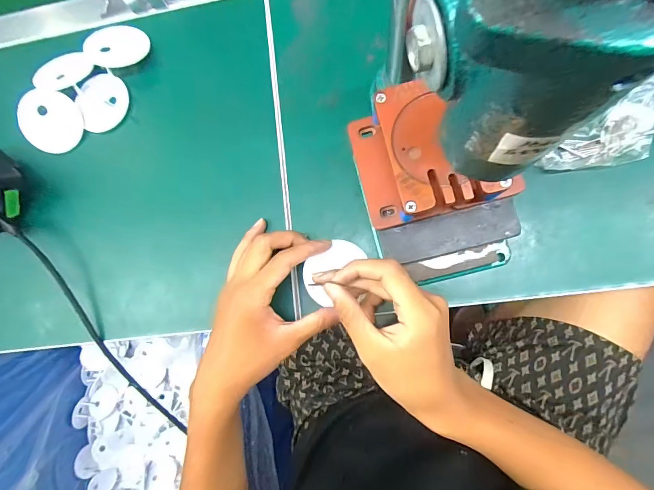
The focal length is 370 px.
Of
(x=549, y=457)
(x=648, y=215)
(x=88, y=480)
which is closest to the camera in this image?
(x=549, y=457)

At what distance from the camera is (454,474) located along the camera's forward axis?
0.996 ft

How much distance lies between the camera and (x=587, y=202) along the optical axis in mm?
319

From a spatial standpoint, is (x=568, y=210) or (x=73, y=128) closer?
(x=568, y=210)

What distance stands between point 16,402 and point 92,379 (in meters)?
0.14

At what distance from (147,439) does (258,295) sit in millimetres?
645

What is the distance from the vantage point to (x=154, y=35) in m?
0.39

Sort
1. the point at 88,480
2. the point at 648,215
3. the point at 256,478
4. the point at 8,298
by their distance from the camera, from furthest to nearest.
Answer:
the point at 88,480 → the point at 256,478 → the point at 8,298 → the point at 648,215

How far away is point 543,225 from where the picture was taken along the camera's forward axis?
1.059 ft

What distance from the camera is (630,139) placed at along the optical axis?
30.9cm

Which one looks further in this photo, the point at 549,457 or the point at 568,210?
the point at 568,210

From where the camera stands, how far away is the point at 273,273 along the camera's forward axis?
0.974 feet

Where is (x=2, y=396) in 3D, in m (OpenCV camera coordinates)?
(-0.542, 0.254, 0.612)

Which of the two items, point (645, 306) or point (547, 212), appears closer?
point (547, 212)

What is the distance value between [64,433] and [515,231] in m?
0.89

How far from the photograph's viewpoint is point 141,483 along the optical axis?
734 mm

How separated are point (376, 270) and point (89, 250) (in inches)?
12.63

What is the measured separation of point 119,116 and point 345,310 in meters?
0.32

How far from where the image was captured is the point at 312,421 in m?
0.48

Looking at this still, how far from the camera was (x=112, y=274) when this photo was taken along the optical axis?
0.39 meters

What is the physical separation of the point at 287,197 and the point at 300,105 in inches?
3.83

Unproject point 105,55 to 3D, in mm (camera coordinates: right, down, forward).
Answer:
(-225, -193, 372)

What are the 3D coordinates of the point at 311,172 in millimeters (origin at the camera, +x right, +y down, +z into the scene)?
(-16, -73, 371)
